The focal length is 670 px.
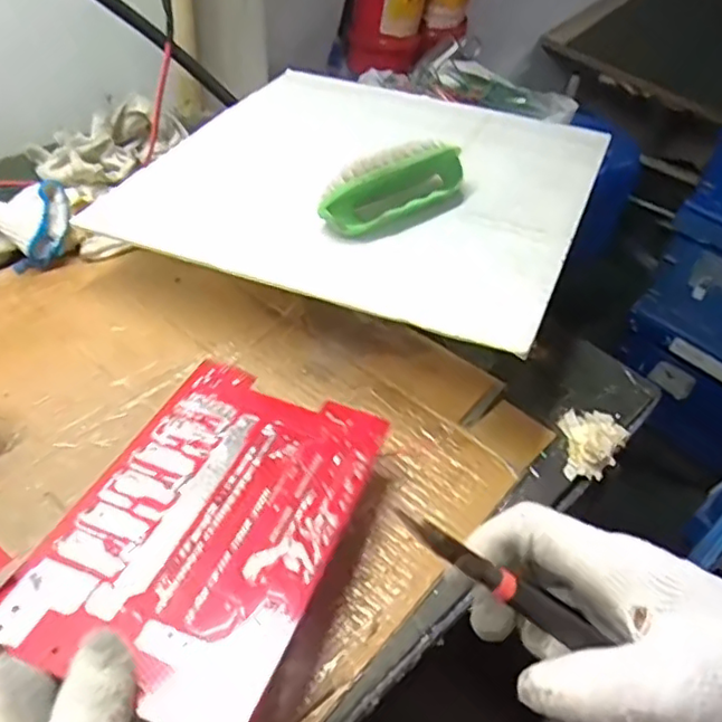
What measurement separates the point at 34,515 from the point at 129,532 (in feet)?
0.292

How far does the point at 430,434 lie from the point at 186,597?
0.200 metres

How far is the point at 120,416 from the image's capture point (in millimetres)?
437

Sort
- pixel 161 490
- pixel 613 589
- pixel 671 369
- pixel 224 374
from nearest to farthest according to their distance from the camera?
pixel 613 589 → pixel 161 490 → pixel 224 374 → pixel 671 369

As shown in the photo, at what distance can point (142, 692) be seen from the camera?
277 millimetres

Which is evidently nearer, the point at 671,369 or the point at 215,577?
the point at 215,577

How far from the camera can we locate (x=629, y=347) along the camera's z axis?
57.24 inches

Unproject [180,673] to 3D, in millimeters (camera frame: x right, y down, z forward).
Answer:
(-76, 132, 283)

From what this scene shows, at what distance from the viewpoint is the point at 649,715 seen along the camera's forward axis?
0.750 feet

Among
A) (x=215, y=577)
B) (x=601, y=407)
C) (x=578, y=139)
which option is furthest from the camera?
(x=578, y=139)

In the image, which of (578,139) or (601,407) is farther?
(578,139)

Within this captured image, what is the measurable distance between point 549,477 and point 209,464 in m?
0.218

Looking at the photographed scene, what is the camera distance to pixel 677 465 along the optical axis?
137.5 cm

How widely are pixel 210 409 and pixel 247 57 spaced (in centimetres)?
65.5

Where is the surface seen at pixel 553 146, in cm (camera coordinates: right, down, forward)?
(17.0, -18.9, 58.9)

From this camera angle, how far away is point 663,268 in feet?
4.236

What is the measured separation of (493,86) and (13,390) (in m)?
0.844

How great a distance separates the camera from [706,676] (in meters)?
0.231

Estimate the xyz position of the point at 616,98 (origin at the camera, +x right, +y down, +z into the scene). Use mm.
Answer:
(686, -704, 1796)

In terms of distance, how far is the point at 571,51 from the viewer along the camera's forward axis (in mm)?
1843

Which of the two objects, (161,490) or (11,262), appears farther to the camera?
(11,262)

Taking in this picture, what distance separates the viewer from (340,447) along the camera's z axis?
0.387 meters

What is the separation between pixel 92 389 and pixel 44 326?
75mm
